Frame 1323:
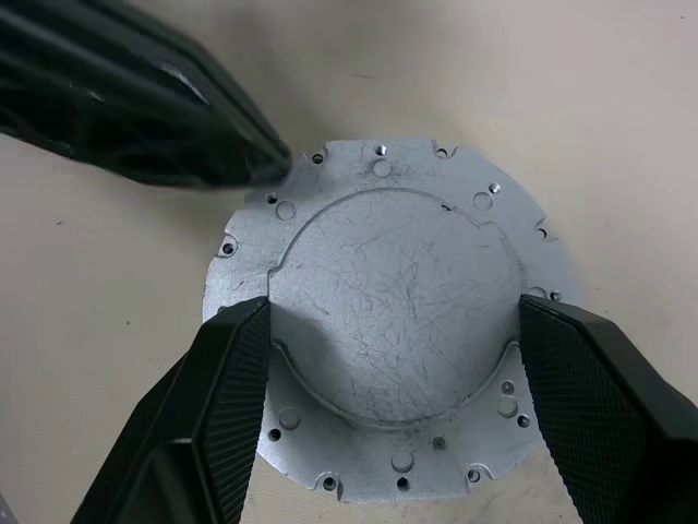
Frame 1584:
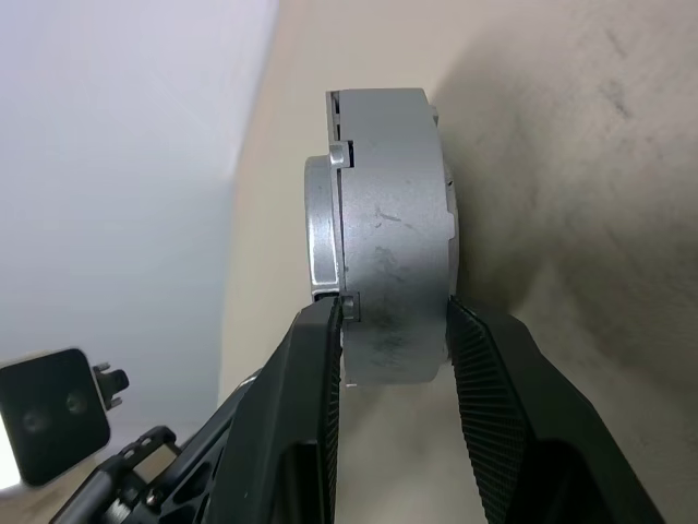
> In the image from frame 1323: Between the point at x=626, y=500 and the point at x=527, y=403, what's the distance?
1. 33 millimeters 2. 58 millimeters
1. 33 millimeters
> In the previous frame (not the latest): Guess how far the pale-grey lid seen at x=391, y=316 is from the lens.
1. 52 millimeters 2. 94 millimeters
2. 94 millimeters
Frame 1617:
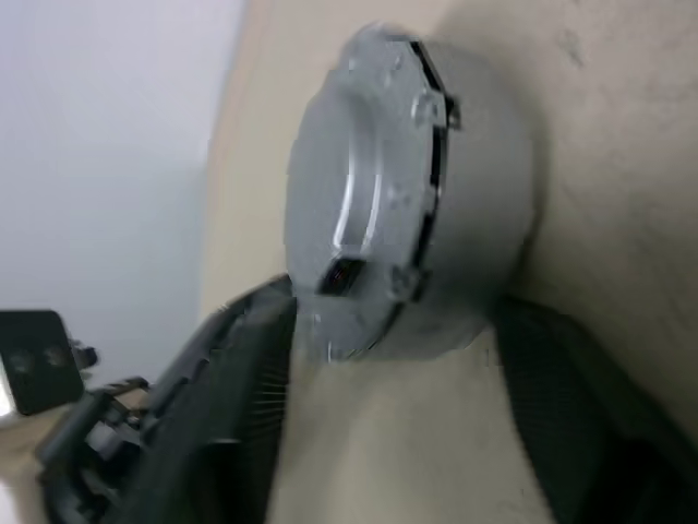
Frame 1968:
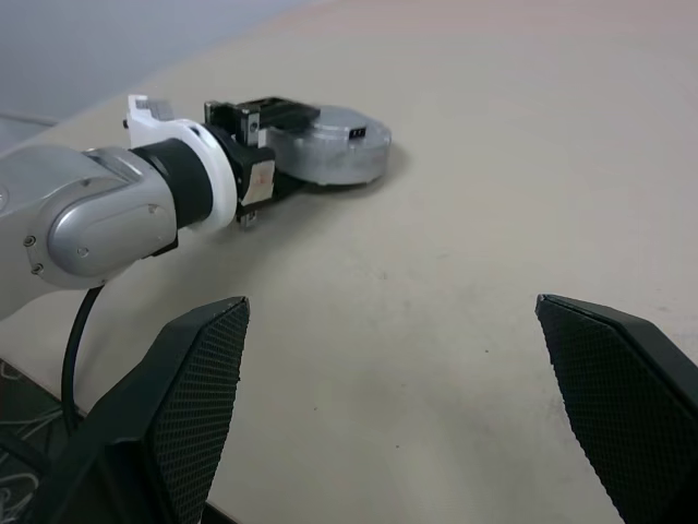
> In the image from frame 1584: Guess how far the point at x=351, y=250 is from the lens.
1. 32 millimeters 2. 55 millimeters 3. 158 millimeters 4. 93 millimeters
4. 93 millimeters
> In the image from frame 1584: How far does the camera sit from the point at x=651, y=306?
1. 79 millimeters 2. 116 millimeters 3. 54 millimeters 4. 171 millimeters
1. 79 millimeters
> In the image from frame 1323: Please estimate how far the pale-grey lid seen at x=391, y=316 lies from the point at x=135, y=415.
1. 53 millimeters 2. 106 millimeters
1. 53 millimeters
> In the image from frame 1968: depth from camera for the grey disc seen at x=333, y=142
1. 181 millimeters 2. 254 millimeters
2. 254 millimeters
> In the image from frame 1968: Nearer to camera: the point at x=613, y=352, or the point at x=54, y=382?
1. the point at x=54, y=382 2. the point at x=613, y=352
2. the point at x=613, y=352
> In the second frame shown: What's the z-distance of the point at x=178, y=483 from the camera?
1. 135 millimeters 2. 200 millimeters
1. 135 millimeters
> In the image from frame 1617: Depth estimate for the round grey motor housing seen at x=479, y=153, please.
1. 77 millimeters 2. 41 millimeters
1. 77 millimeters
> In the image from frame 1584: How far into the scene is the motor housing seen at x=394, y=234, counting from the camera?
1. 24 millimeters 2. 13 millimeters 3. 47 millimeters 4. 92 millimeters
4. 92 millimeters
